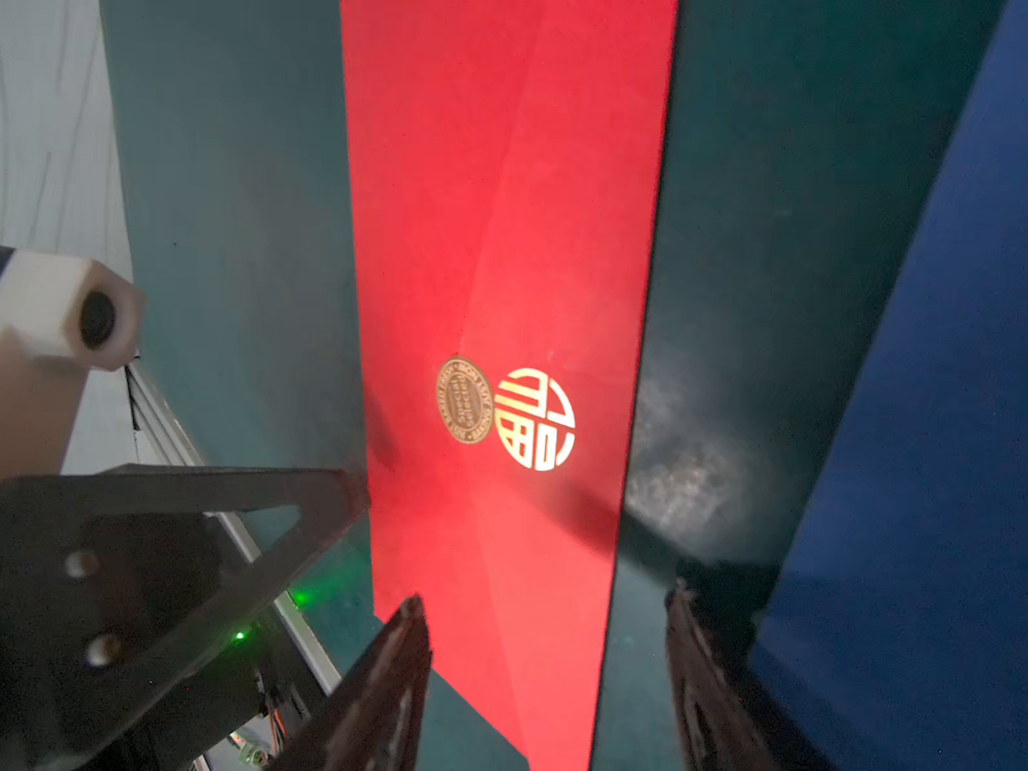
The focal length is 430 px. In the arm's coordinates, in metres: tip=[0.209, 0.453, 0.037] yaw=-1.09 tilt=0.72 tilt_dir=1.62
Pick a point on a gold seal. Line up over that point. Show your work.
Gold seal: at (464, 392)
Spot straight below the gripper: (588, 577)
Offset right in the image ≈ -0.041 m
Offset up in the image ≈ 0.041 m
Image right, in the arm's axes = (cos(yaw), sin(yaw)) = (cos(-1.09), sin(-1.09)) = (0.462, -0.887)
Image up, in the arm's axes = (-sin(yaw), cos(yaw)) = (0.887, 0.462)
Move = offset right × image right + offset up × image up = -0.041 × (0.462, -0.887) + 0.041 × (0.887, 0.462) = (0.017, 0.055) m
New position = tip + move = (0.209, 0.453) + (0.017, 0.055) = (0.226, 0.508) m
Length of the move = √(0.017² + 0.055²) = 0.058 m
Lined up before the move (within 0.02 m)? 0.058 ≥ 0.02, so no
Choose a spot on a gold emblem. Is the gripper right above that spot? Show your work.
Gold emblem: at (536, 429)
Spot straight below the gripper: (588, 577)
Offset right in the image ≈ -0.015 m
Offset up in the image ≈ 0.035 m
Image right, in the arm's axes = (cos(yaw), sin(yaw)) = (cos(-1.09), sin(-1.09)) = (0.462, -0.887)
Image up, in the arm's axes = (-sin(yaw), cos(yaw)) = (0.887, 0.462)
Move = offset right × image right + offset up × image up = -0.015 × (0.462, -0.887) + 0.035 × (0.887, 0.462) = (0.024, 0.029) m
New position = tip + move = (0.209, 0.453) + (0.024, 0.029) = (0.233, 0.482) m
Length of the move = √(0.024² + 0.029²) = 0.038 m
Lined up (within 0.02 m)? 0.038 ≥ 0.02, so no
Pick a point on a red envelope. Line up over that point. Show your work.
Red envelope: at (507, 103)
Spot straight below the gripper: (588, 577)
Offset right in the image ≈ -0.021 m
Offset up in the image ≈ 0.107 m
Image right, in the arm's axes = (cos(yaw), sin(yaw)) = (cos(-1.09), sin(-1.09)) = (0.462, -0.887)
Image up, in the arm's axes = (-sin(yaw), cos(yaw)) = (0.887, 0.462)
Move = offset right × image right + offset up × image up = -0.021 × (0.462, -0.887) + 0.107 × (0.887, 0.462) = (0.085, 0.068) m
New position = tip + move = (0.209, 0.453) + (0.085, 0.068) = (0.294, 0.521) m
Length of the move = √(0.085² + 0.068²) = 0.109 m
Lined up before the move (within 0.02 m)? 0.109 ≥ 0.02, so no
